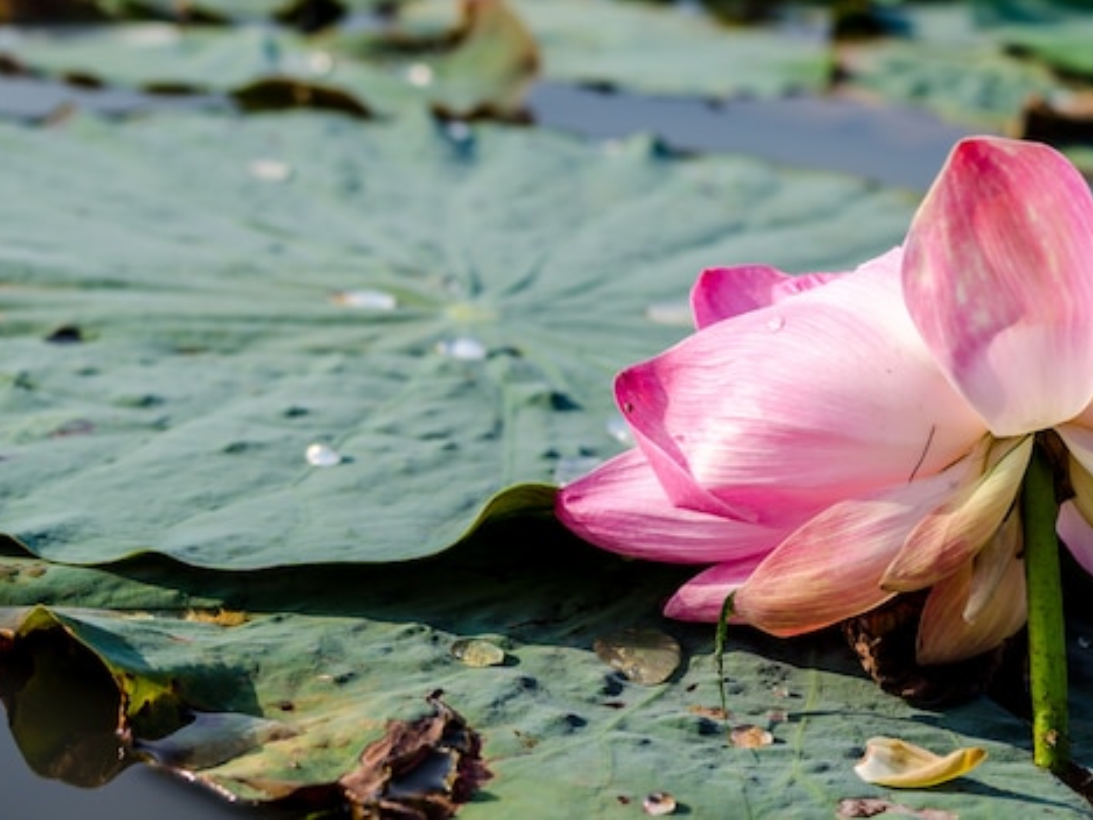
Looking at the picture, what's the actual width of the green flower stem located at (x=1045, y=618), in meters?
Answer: 0.009
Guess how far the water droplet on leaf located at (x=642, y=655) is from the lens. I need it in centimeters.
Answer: 79.1
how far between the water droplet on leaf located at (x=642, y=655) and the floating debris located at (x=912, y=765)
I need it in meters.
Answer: 0.091
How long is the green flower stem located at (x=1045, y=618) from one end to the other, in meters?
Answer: 0.084
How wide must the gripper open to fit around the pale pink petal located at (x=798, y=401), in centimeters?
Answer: 5.5
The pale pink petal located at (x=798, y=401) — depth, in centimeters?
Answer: 73.5
